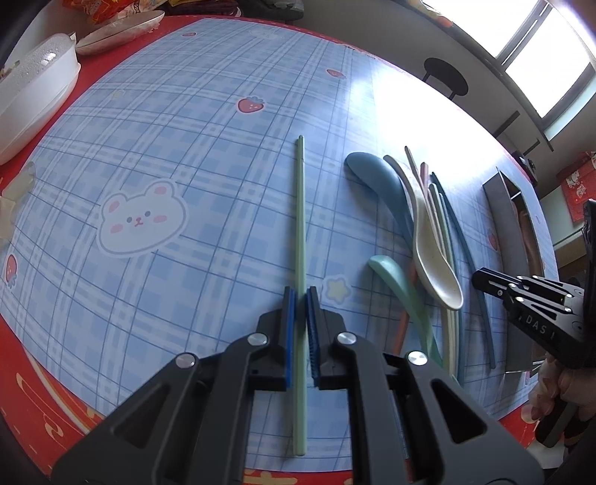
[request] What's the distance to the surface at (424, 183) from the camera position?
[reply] 18.5 cm
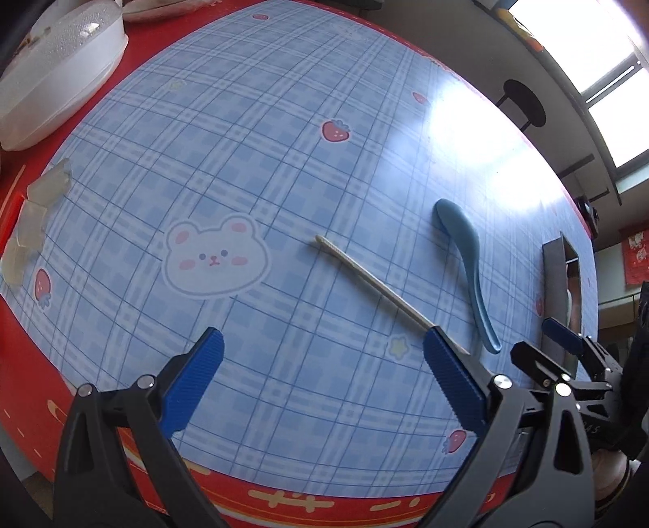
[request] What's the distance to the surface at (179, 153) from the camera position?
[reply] 14.9 cm
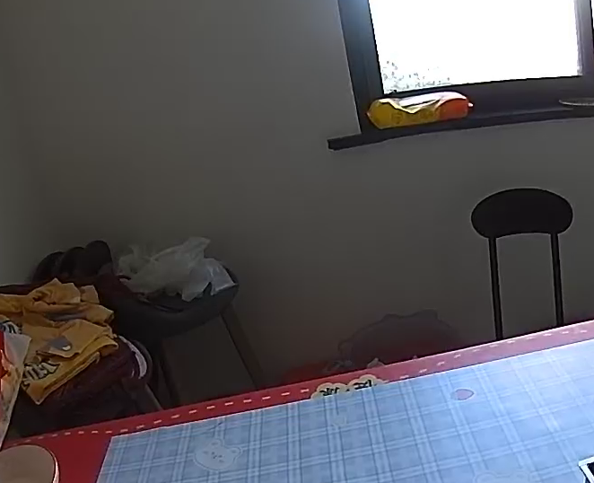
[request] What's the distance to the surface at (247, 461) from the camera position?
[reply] 64.5 cm
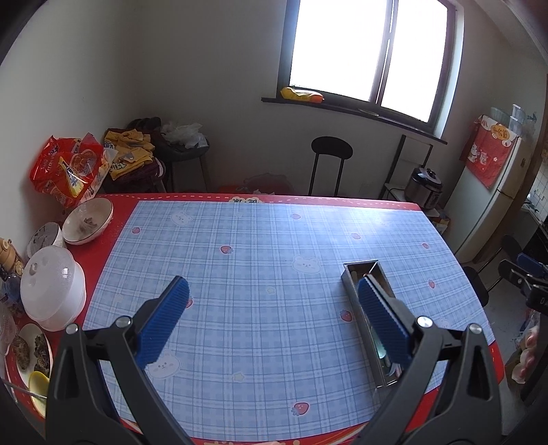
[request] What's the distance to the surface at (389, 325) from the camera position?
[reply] 7.3 cm
